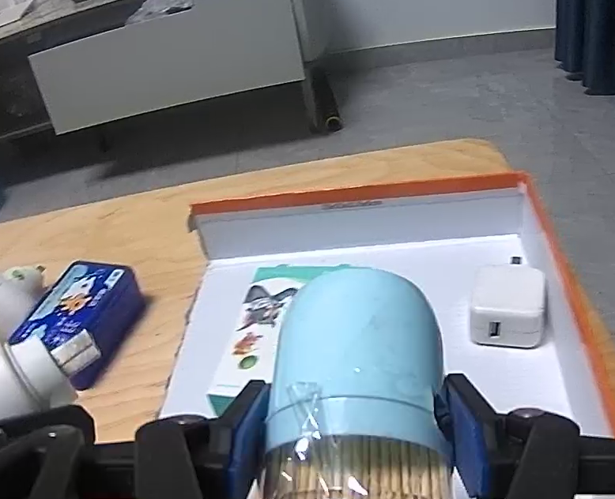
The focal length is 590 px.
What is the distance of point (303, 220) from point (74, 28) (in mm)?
1107

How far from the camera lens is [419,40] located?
163.5 centimetres

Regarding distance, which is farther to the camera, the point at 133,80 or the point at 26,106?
the point at 26,106

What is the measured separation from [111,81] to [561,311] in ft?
3.728

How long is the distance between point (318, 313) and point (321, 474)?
40mm

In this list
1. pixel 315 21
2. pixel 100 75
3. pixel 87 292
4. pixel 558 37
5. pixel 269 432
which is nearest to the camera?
pixel 269 432

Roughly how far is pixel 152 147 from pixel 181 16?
18.17 inches

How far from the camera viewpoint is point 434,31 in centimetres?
161.7

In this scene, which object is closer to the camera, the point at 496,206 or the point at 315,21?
the point at 496,206

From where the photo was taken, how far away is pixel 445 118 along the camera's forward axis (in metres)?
1.368

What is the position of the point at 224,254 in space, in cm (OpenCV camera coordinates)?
(-5.8, 0.4, 41.2)

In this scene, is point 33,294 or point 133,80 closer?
point 33,294

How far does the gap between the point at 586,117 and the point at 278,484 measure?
140.7 cm

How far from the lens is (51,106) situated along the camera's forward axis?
1212 mm

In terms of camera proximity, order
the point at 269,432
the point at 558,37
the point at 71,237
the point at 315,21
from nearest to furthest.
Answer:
the point at 269,432 < the point at 71,237 < the point at 315,21 < the point at 558,37

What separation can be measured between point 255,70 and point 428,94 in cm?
51.7

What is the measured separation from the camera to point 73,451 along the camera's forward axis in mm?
83

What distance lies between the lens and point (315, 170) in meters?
0.498

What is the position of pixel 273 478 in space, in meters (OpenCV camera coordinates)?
(-0.007, 0.043, 0.106)

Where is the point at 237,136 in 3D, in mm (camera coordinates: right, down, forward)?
(-178, -282, 1464)

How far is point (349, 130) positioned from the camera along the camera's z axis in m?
1.395

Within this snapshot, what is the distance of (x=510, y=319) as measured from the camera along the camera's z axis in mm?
293

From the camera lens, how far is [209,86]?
121.8cm
